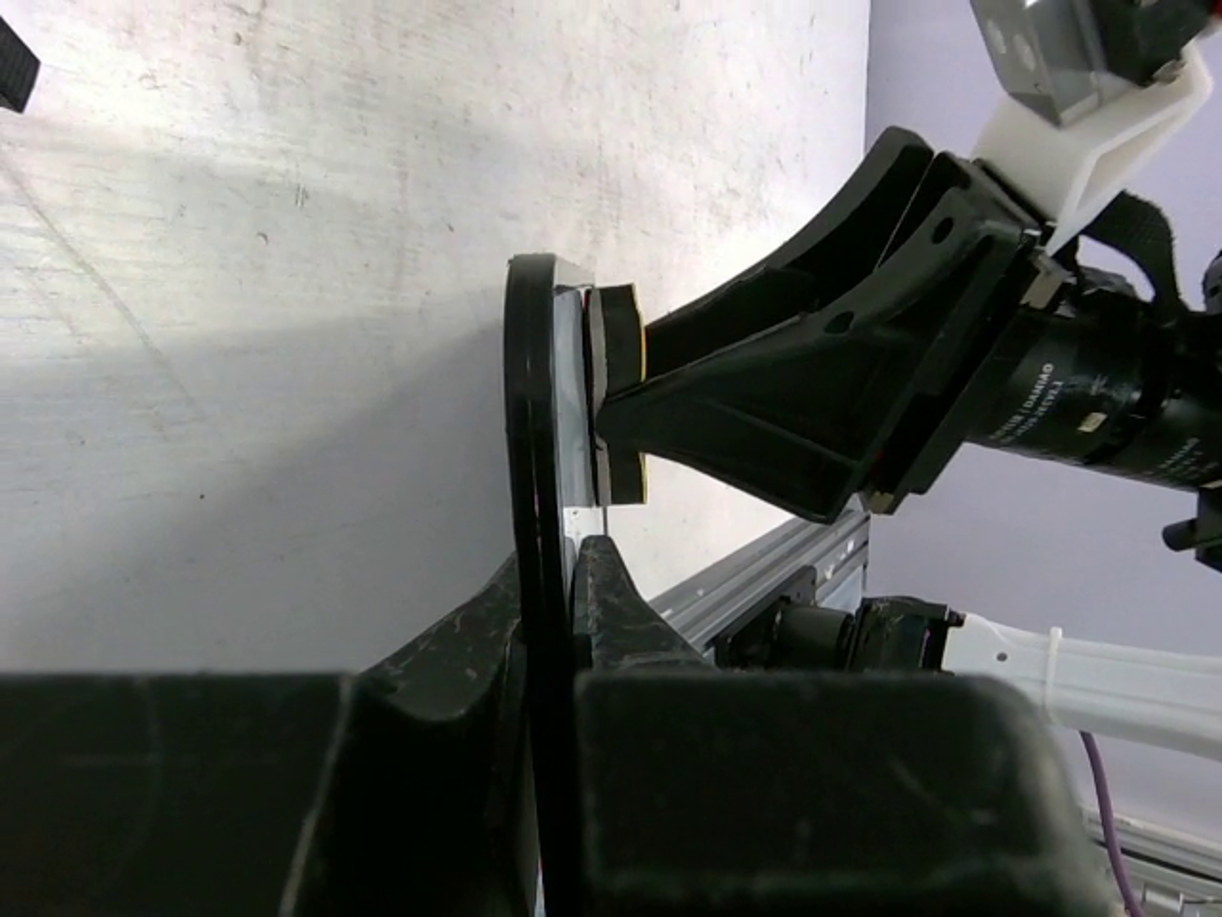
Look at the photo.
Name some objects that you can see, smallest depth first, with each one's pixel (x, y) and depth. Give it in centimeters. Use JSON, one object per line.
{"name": "black plastic object", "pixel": [1213, 277], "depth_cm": 20.7}
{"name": "black plastic object", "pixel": [837, 365], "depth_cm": 21.0}
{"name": "black plastic object", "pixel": [1095, 384], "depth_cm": 21.4}
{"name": "black plastic object", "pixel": [1201, 535], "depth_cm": 24.9}

